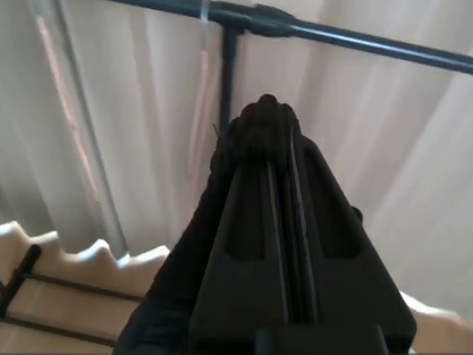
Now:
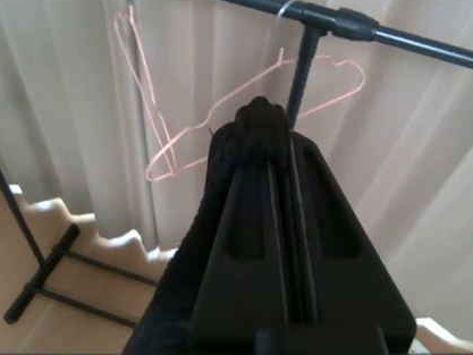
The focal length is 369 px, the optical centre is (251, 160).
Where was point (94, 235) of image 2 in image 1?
[58, 252]
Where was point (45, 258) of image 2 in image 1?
[5, 283]
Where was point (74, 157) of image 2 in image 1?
[26, 176]
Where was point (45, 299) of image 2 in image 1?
[9, 327]
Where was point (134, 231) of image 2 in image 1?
[101, 241]
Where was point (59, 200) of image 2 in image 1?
[14, 223]
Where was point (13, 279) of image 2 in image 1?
out of view
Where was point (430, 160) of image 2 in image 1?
[381, 151]
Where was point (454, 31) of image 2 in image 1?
[386, 23]
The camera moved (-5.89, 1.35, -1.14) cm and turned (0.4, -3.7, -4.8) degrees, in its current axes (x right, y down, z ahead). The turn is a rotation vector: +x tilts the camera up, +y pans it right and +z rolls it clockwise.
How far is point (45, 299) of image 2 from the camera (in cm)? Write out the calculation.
In image 1: (9, 327)
Lens distortion: too large to triangulate
Estimated depth: about 133.9 cm
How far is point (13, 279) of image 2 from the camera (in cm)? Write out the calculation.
In image 1: out of view, so can't triangulate
Estimated depth: about 137.1 cm
